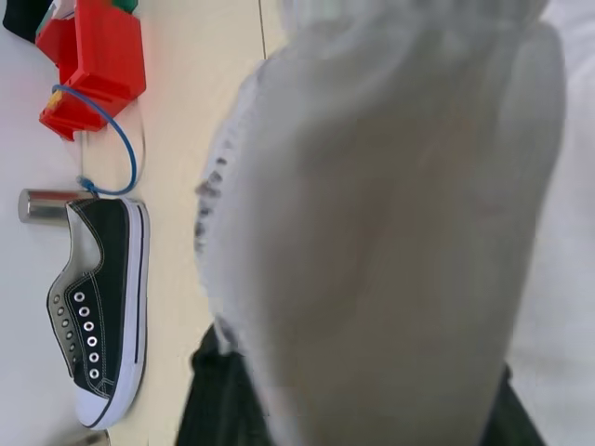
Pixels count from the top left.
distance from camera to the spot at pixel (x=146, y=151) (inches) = 17
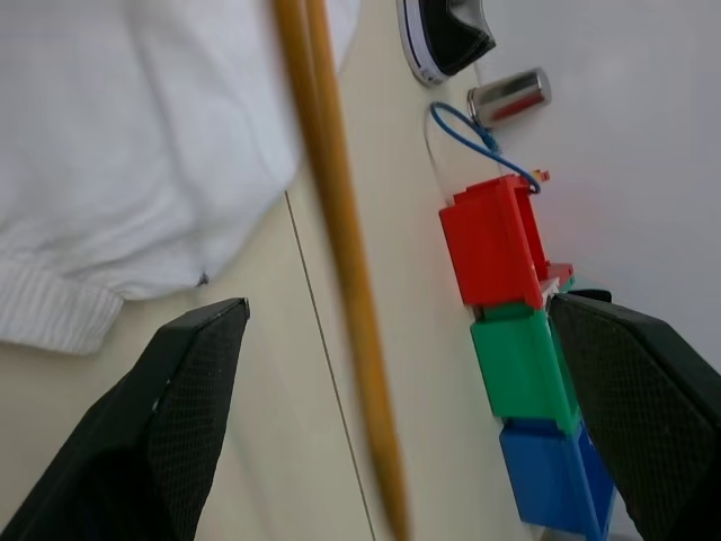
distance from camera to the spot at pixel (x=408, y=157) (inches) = 17
